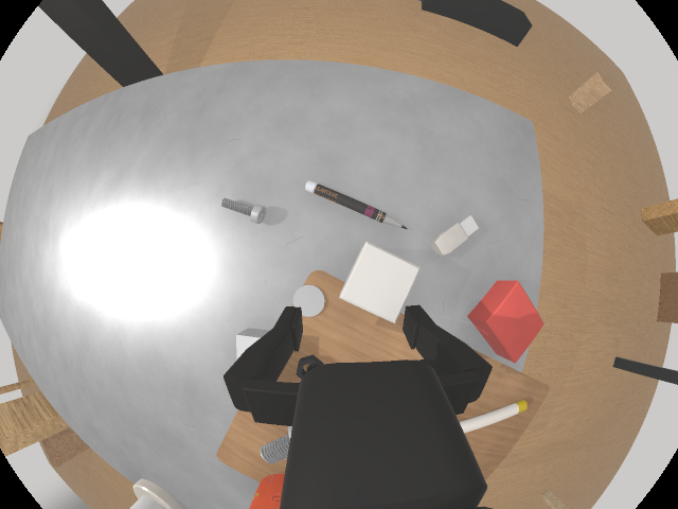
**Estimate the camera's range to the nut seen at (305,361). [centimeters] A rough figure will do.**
17 centimeters

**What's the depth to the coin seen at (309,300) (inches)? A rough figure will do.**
7 inches

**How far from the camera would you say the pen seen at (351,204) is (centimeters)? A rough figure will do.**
18 centimeters

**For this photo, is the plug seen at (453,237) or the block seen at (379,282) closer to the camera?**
the block

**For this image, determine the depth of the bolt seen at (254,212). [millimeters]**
177 millimeters

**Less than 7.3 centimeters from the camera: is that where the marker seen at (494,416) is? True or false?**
false

